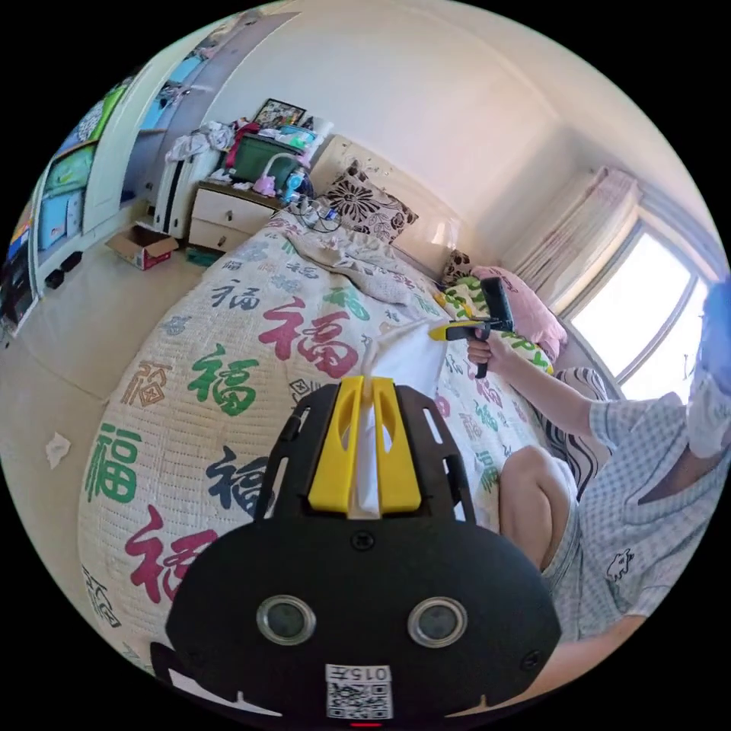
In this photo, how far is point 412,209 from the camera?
1335 mm

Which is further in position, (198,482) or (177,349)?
(177,349)

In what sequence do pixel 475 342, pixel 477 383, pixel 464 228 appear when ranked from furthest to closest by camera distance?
pixel 464 228
pixel 477 383
pixel 475 342

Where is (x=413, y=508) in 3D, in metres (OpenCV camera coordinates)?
(0.015, 0.044, 0.059)

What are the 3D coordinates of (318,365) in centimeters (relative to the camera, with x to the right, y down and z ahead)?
(-8.6, -1.2, 36.7)

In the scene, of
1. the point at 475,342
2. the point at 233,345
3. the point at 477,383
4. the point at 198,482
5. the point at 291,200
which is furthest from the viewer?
the point at 291,200

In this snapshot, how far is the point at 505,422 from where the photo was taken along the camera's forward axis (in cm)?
64.1

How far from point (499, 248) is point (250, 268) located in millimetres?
2190

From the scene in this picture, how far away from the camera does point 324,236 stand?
2.637 ft

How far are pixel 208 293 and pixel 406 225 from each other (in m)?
1.377

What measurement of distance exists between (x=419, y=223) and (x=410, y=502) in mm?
1869

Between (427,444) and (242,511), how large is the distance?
0.218 m

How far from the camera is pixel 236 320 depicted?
33.0 centimetres

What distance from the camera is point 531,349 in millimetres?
1004

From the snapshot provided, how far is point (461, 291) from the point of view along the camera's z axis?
1.286m

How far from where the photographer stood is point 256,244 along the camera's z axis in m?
0.547

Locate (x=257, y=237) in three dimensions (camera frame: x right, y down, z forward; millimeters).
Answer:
(-374, -458, 583)

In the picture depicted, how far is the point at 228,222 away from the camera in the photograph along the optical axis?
32.54 inches

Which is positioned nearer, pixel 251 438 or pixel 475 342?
pixel 251 438

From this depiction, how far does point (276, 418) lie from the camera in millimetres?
265

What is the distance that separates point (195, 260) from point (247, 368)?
126.1 centimetres

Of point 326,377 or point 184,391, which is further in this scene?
point 326,377

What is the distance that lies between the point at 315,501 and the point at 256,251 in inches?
26.93
